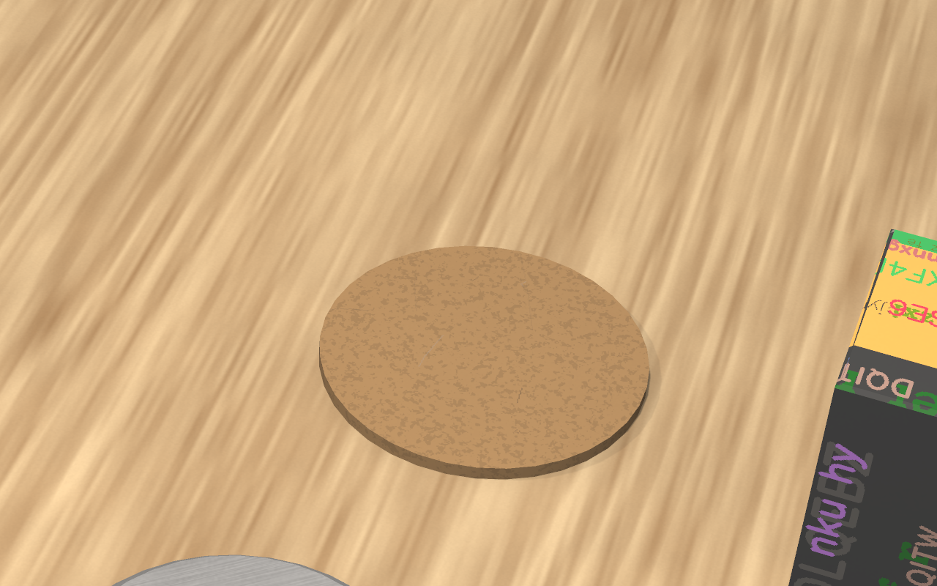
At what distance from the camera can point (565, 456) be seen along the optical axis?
28.09 inches

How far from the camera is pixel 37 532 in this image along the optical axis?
0.683 metres

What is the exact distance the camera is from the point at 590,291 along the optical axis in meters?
0.766

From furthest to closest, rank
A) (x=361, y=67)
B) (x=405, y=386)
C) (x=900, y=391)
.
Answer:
(x=361, y=67)
(x=405, y=386)
(x=900, y=391)

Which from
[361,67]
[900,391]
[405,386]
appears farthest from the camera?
[361,67]

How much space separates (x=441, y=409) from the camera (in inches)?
28.48

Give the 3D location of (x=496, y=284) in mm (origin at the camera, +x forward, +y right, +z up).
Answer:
(764, 8, 2)

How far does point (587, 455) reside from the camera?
71.7 cm

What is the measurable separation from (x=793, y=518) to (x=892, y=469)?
22.3 centimetres

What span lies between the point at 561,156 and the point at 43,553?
22.3 cm

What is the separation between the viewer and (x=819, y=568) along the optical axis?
0.508 metres

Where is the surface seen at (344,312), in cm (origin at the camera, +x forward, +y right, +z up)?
(75.0, -3.5, -0.5)

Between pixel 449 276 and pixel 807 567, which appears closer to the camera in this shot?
pixel 807 567

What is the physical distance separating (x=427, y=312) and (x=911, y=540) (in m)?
0.276

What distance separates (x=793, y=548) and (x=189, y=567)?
0.222 m

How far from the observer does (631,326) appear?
2.479 feet

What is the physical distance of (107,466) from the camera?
0.702 m

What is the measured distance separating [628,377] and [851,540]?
24.0 cm

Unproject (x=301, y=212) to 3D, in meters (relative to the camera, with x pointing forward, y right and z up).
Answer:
(0.788, -0.049, 0.024)

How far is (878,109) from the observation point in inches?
33.49

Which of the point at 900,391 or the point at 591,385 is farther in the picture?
the point at 591,385

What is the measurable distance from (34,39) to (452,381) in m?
0.199

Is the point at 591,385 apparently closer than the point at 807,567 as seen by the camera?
No
